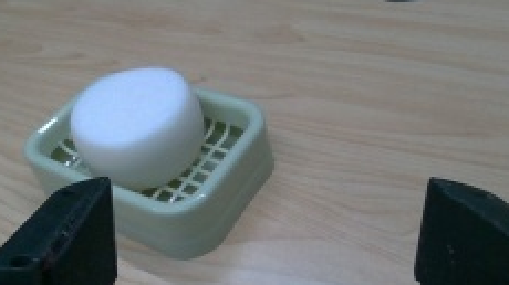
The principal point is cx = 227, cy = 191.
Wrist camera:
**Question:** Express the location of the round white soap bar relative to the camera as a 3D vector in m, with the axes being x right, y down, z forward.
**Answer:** -0.042, -0.033, 0.228

